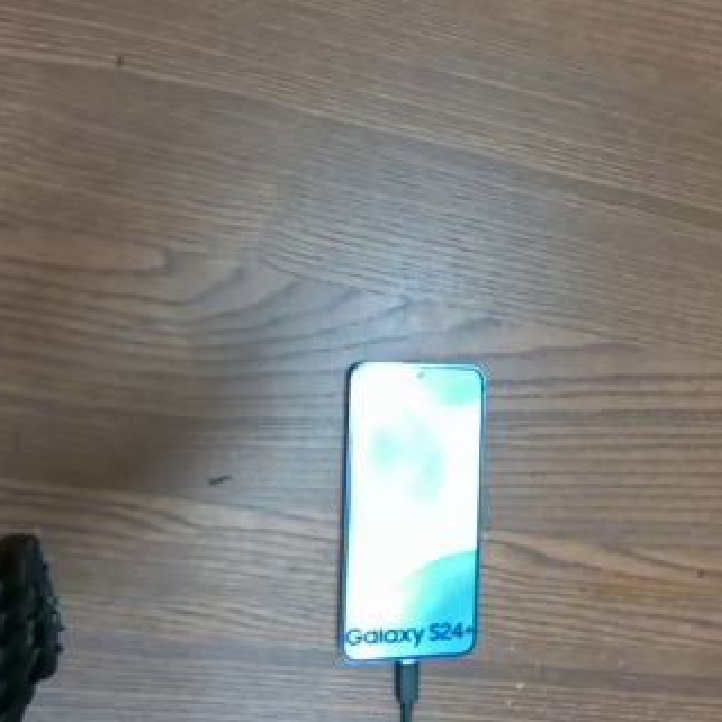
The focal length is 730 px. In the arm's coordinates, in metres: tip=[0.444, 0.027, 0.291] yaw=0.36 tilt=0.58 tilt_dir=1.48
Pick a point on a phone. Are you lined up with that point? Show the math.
Phone: at (414, 403)
Where the gripper would land: (243, 416)
Gap right in the picture ≈ 0.089 m
Gap up in the picture ≈ 0.007 m
Picture right, in the arm's axes = (cos(yaw), sin(yaw)) = (cos(0.36), sin(0.36)) = (0.936, 0.352)
Picture up, in the arm's axes = (-sin(yaw), cos(yaw)) = (-0.352, 0.936)
Move = gap right × picture right + gap up × picture up = 0.089 × (0.936, 0.352) + 0.007 × (-0.352, 0.936) = (0.081, 0.038) m
Goal = tip + move = (0.444, 0.027) + (0.081, 0.038) = (0.525, 0.065) m
Length of the move = √(0.081² + 0.038²) = 0.089 m
Lined up (within 0.02 m)? 0.089 ≥ 0.02, so no
